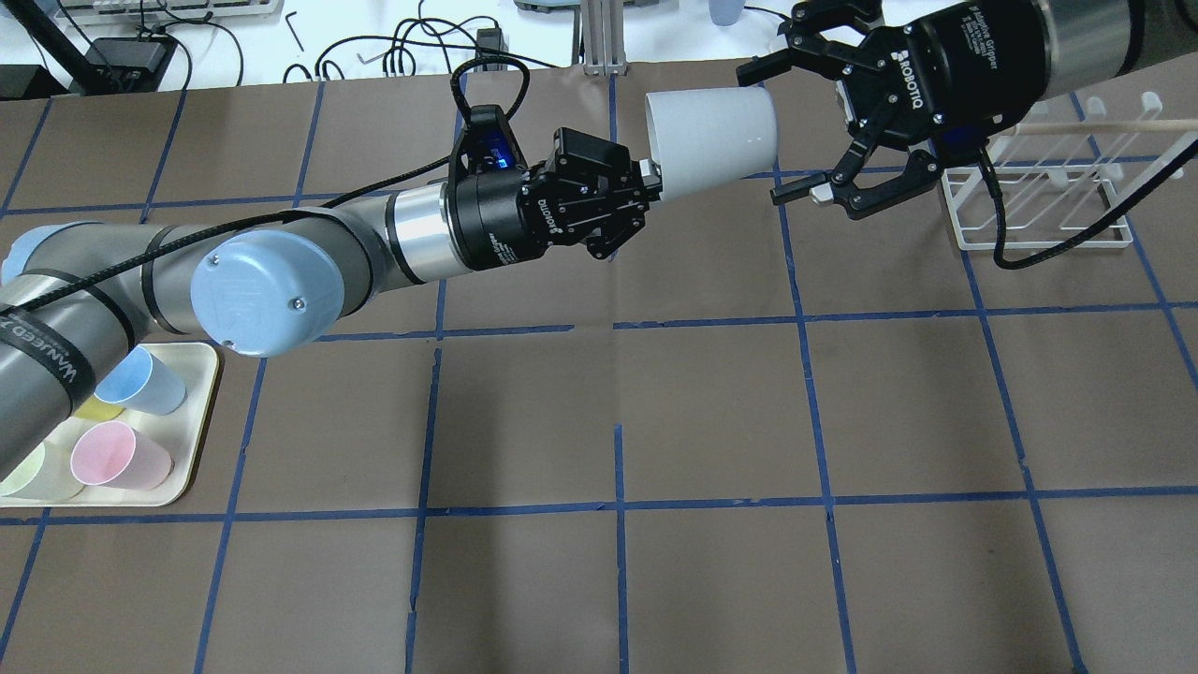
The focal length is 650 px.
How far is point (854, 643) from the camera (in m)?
0.713
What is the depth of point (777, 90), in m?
1.039
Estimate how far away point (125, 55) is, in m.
1.226
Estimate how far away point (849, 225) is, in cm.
93.1
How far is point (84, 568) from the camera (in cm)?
79.4
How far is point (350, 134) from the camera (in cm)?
105.0
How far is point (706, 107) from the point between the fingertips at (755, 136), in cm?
4.5
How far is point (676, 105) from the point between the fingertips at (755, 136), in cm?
6.4
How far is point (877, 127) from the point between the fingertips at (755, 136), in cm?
8.0
